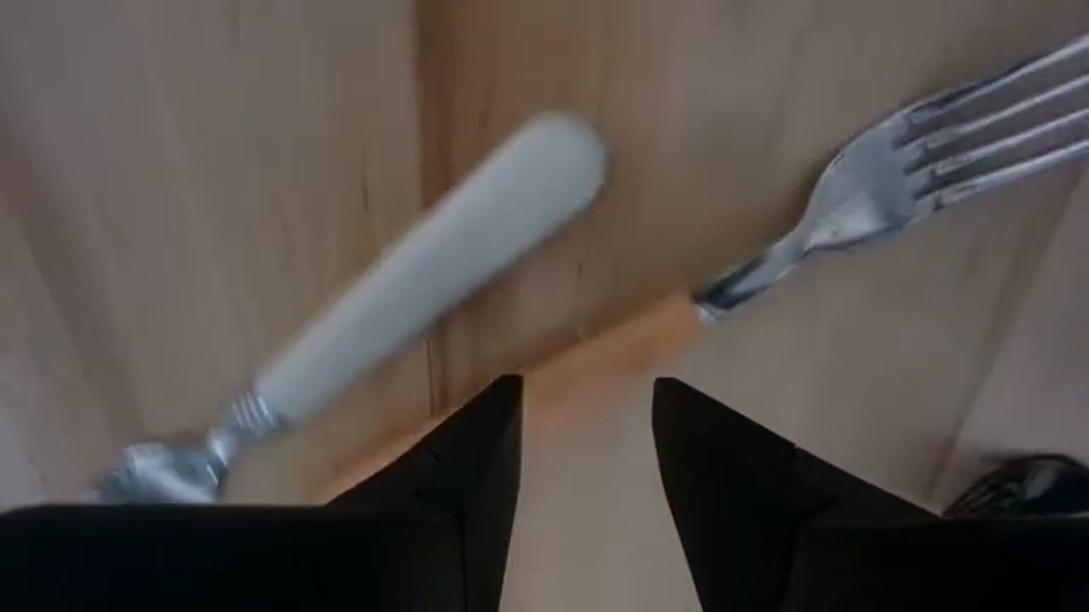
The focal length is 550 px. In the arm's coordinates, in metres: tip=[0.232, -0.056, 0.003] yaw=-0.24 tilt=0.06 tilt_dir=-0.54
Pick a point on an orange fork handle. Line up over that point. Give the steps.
Orange fork handle: at (594, 354)
Spot straight below the gripper: (590, 376)
Offset right in the image ≈ 0.001 m
Offset up in the image ≈ 0.004 m
Image right, in the arm's axes = (cos(yaw), sin(yaw)) = (cos(-0.24), sin(-0.24)) = (0.971, -0.238)
Image up, in the arm's axes = (-sin(yaw), cos(yaw)) = (0.238, 0.971)
Move = offset right * image right + offset up * image up = 0.001 * (0.971, -0.238) + 0.004 * (0.238, 0.971) = (0.002, 0.004) m
Target = tip + move = (0.232, -0.056) + (0.002, 0.004) = (0.234, -0.052) m
Distance to move = sqrt(0.002^2 + 0.004^2) = 0.004 m
Already lined up (within 0.02 m)? 0.004 < 0.02, so yes
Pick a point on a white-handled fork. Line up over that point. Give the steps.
White-handled fork: at (426, 271)
Spot straight below the gripper: (590, 376)
Offset right in the image ≈ -0.033 m
Offset up in the image ≈ 0.026 m
Image right, in the arm's axes = (cos(yaw), sin(yaw)) = (cos(-0.24), sin(-0.24)) = (0.971, -0.238)
Image up, in the arm's axes = (-sin(yaw), cos(yaw)) = (0.238, 0.971)
Move = offset right * image right + offset up * image up = -0.033 * (0.971, -0.238) + 0.026 * (0.238, 0.971) = (-0.026, 0.033) m
Target = tip + move = (0.232, -0.056) + (-0.026, 0.033) = (0.206, -0.023) m
Distance to move = sqrt((-0.026)^2 + 0.033^2) = 0.042 m
Already lined up (within 0.02 m)? 0.042 >= 0.02, so no
